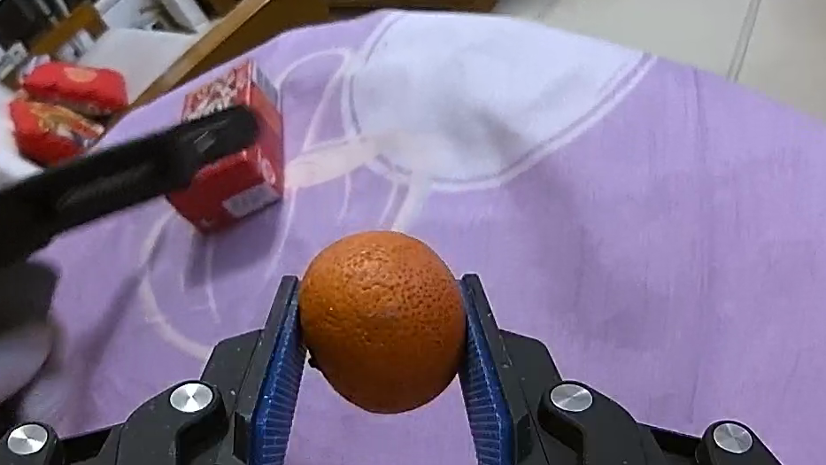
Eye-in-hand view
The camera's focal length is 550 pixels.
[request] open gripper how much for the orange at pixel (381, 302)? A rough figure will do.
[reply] Something like 3 cm.
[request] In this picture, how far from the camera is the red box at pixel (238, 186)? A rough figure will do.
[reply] That's 26 cm.
